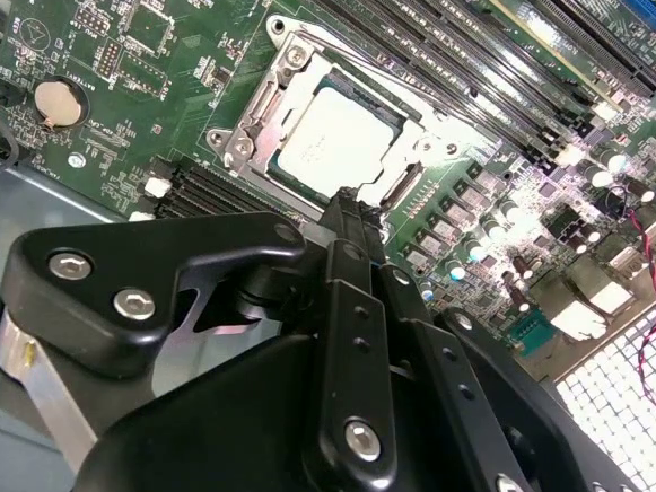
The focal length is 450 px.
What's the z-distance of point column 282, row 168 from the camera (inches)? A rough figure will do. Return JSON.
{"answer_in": 8}
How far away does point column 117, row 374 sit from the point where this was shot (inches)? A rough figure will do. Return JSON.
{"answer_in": 3}
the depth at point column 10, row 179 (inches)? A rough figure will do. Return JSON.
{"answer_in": 8}
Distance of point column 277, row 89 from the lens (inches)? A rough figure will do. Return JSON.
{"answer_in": 8}
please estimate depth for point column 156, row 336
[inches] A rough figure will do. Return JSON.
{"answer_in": 3}
